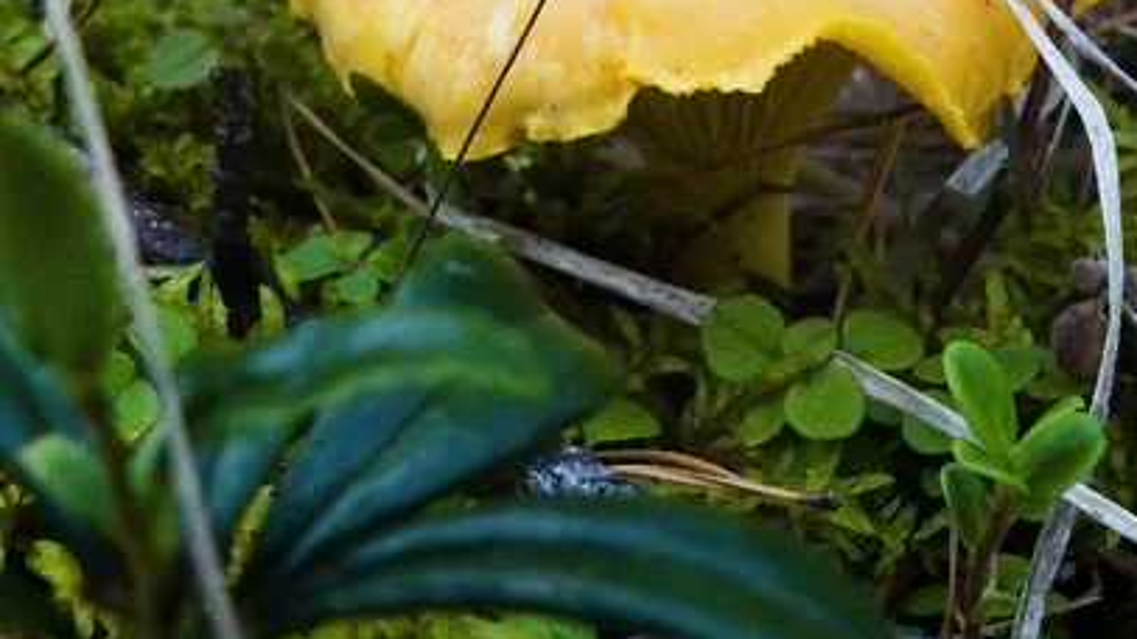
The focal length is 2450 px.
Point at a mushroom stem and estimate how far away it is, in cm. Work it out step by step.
Position in the image: (737, 161)
Endpoints: (684, 270), (813, 46)
Apparent size = √((813 − 684)² + (270 − 46)²) = 258 px
Actual size ≈ 2.2 cm
Distance from the camera = focal length × actual size ÷ apparent size = 2450 × 2.2 ÷ 258 = 20.9 cm
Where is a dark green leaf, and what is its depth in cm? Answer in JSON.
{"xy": [631, 587], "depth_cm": 13.4}
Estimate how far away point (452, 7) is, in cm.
18.2
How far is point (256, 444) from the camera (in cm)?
14.3
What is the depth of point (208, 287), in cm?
19.0
